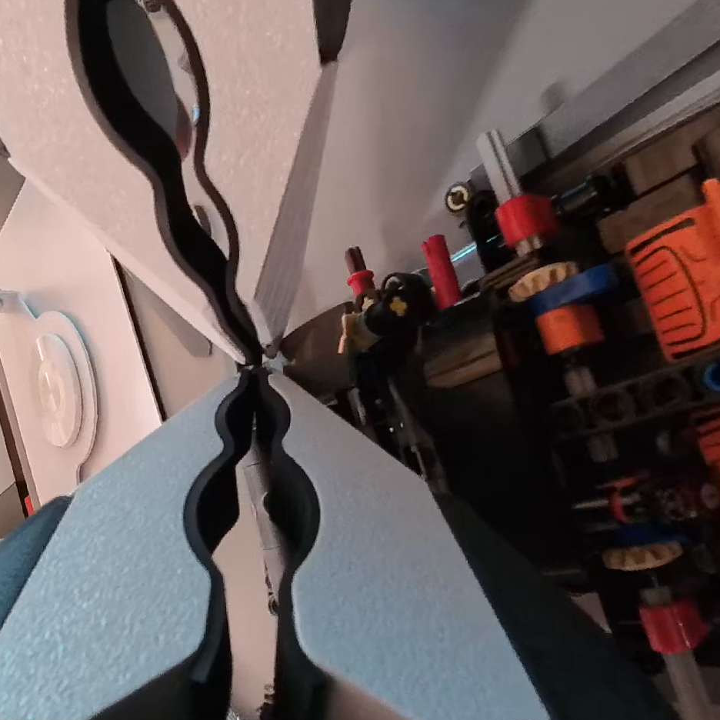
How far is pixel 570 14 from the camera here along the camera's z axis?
0.151 m

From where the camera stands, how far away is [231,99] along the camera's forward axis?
103mm

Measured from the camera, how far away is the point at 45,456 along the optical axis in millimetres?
344

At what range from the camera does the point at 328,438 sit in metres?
0.108

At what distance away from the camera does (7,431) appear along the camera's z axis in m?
0.399

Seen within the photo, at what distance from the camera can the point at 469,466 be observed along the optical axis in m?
0.122

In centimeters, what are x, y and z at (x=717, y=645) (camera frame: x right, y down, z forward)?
(6.7, 5.6, 12.5)

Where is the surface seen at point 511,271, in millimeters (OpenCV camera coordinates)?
(27, -16, 129)

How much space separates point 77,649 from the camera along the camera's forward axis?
0.206ft

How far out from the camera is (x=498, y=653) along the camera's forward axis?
7.1 cm

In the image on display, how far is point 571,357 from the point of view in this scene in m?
0.120
